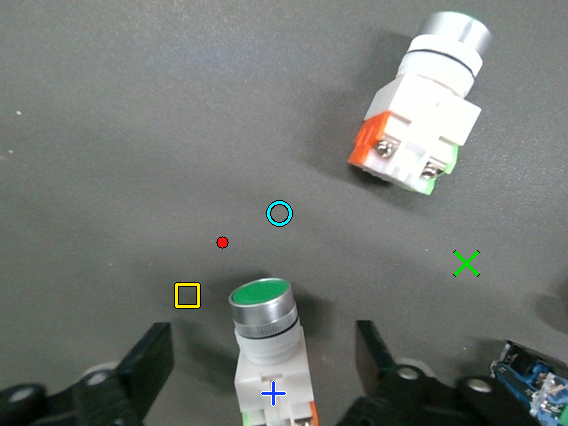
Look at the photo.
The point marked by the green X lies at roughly 165 mm from the camera.
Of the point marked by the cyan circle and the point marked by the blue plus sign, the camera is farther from the point marked by the cyan circle.
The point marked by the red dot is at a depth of 160 mm.
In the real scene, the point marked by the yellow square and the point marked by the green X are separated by 135 mm, point to point.
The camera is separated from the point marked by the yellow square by 164 mm.
